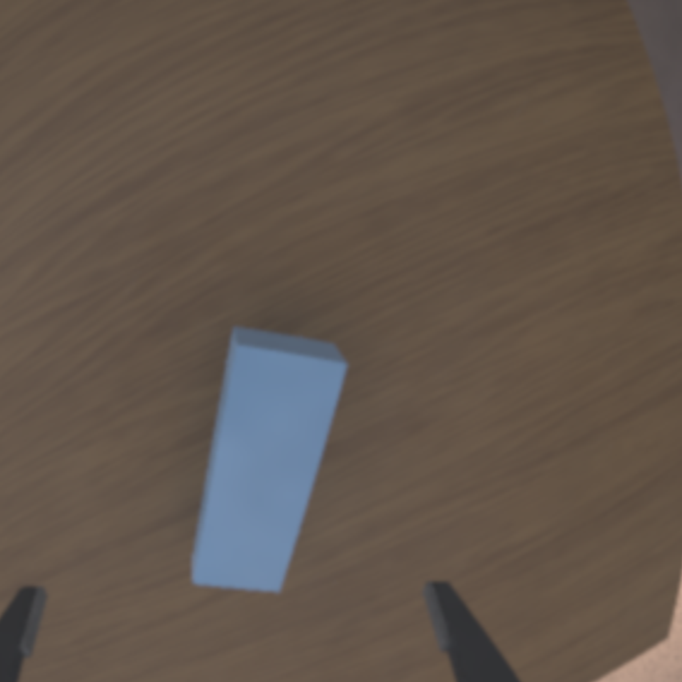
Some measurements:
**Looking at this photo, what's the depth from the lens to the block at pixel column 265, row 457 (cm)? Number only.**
17.8

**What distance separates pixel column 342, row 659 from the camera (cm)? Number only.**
25.3

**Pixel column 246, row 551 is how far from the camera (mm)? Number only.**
189

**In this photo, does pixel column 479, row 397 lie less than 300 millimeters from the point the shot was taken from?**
Yep.

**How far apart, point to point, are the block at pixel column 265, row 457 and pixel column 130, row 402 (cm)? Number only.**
5.5

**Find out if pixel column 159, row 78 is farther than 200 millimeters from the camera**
Nope.

